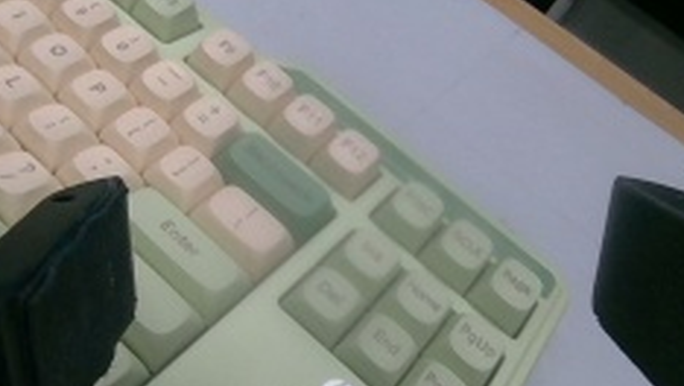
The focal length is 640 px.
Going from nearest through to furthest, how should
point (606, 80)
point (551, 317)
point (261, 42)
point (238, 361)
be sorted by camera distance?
1. point (238, 361)
2. point (551, 317)
3. point (261, 42)
4. point (606, 80)

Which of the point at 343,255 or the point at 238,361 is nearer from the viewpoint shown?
the point at 238,361

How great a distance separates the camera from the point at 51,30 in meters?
0.198

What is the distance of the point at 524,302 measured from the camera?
0.191 m

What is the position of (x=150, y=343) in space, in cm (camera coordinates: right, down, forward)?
(-4.5, 3.5, 14.6)

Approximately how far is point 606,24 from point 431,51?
55.43 inches

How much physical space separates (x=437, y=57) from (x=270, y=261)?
21.1cm

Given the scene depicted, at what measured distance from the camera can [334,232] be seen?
0.194 meters

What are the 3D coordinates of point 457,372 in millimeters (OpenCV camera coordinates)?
(31, 49, 175)

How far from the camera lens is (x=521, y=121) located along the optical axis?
1.122 feet

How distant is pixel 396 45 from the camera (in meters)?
0.341

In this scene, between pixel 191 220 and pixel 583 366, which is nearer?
pixel 191 220

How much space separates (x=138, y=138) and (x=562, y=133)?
246mm

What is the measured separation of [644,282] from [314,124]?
0.432ft

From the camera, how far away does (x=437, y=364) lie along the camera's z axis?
0.171 meters

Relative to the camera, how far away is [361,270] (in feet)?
0.588

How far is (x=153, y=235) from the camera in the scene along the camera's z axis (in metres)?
0.163

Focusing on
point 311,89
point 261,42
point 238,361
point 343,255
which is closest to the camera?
point 238,361

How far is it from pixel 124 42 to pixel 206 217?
0.069m

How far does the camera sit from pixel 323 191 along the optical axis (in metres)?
0.192

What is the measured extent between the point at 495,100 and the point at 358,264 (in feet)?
0.639

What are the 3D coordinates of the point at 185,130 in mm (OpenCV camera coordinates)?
(-48, -19, 192)
